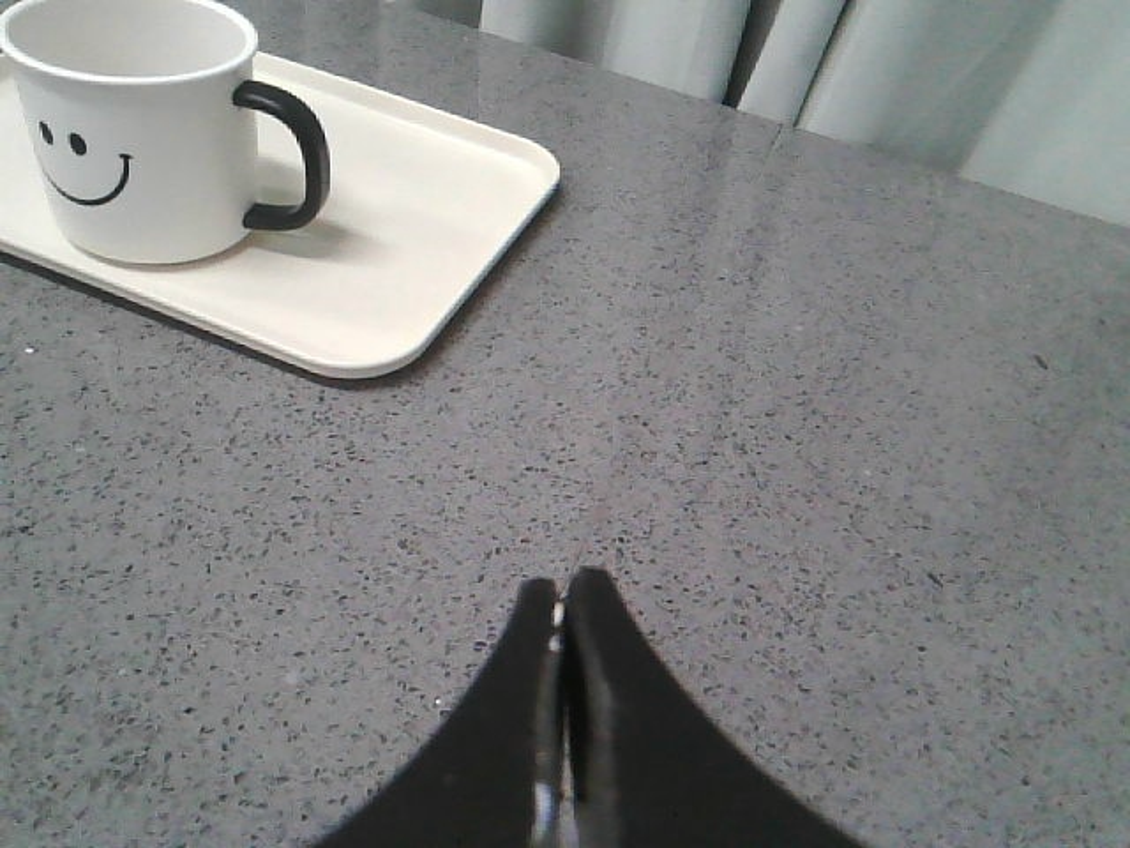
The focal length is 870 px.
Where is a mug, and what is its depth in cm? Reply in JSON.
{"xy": [138, 92], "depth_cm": 32.4}
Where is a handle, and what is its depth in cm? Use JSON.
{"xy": [269, 98], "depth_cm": 35.1}
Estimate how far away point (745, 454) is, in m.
0.353
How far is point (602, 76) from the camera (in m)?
0.605
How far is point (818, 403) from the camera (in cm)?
38.3
